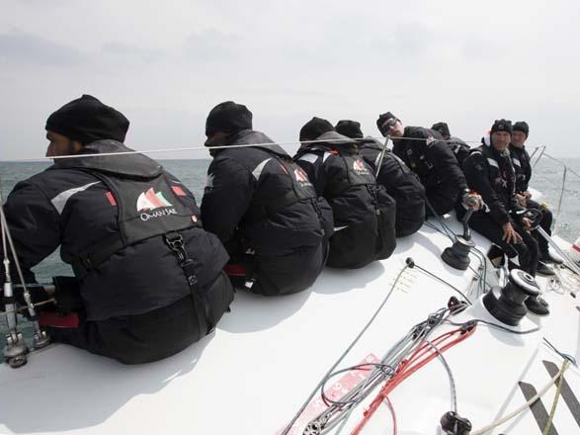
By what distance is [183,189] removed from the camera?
5.16ft

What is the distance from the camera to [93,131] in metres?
1.39

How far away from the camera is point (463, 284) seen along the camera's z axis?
8.11ft

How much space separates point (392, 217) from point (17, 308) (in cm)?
214

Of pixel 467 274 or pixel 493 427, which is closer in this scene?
pixel 493 427

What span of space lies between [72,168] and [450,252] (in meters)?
2.76

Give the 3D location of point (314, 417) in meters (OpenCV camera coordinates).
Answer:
(0.09, 0.75, 1.18)

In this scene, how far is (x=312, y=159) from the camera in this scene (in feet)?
7.74

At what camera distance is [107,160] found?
1289mm

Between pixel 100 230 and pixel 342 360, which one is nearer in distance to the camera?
pixel 100 230

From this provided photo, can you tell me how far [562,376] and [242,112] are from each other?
203 centimetres

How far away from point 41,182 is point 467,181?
12.6 ft

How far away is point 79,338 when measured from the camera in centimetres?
133

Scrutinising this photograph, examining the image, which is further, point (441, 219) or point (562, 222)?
point (562, 222)

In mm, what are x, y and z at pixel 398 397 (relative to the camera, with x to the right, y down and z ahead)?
(418, 690, 1192)

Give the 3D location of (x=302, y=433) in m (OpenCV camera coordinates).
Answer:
(0.05, 0.76, 1.11)

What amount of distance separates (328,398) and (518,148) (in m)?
4.65

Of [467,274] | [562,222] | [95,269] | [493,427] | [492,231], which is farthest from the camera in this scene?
[562,222]

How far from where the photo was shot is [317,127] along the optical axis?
8.25 feet

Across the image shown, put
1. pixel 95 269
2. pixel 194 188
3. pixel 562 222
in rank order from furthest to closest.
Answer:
pixel 194 188, pixel 562 222, pixel 95 269

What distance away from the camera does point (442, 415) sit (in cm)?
110

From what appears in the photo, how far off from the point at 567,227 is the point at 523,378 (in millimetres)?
9512

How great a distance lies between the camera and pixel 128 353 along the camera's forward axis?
1258mm
